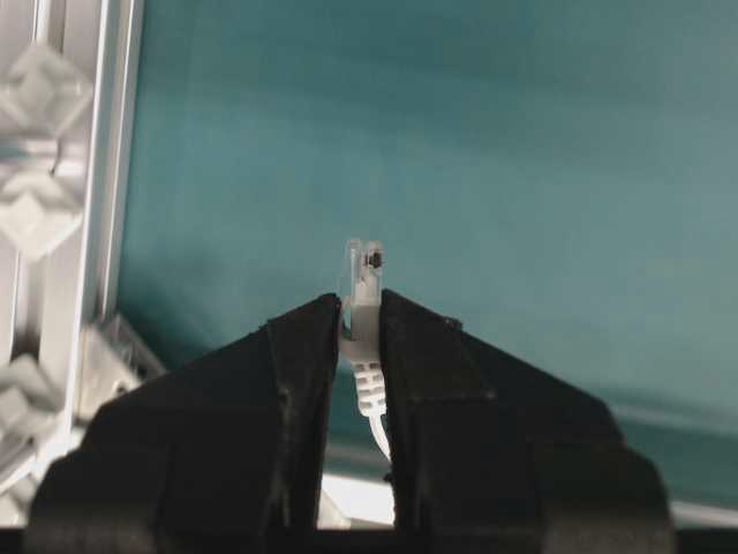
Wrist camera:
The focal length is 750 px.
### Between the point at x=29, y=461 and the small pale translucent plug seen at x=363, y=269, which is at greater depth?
the point at x=29, y=461

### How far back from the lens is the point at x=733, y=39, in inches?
8.7 inches

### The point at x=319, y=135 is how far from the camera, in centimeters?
23.1 centimeters

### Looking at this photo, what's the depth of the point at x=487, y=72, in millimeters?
225 millimeters

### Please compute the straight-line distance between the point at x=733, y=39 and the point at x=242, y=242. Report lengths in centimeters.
16.0 centimeters

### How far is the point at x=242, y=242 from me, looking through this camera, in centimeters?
23.8 centimeters

